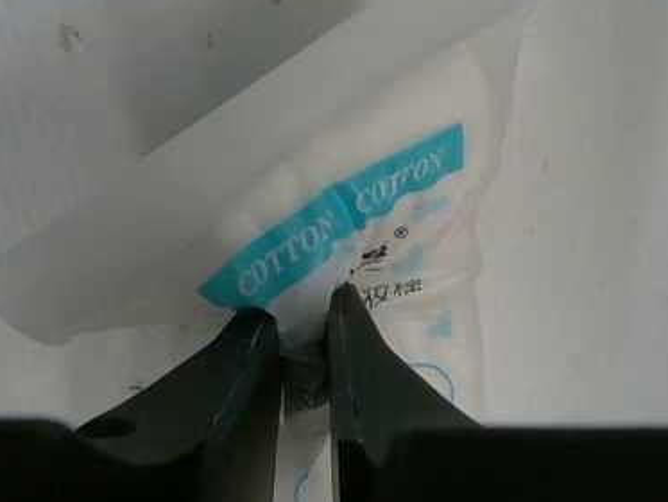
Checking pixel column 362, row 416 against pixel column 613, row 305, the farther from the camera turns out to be pixel column 613, row 305.
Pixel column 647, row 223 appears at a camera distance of 22 centimeters.
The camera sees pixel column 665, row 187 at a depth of 22 centimeters.
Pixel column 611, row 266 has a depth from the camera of 23 centimeters.
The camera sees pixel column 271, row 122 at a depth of 13 centimeters.
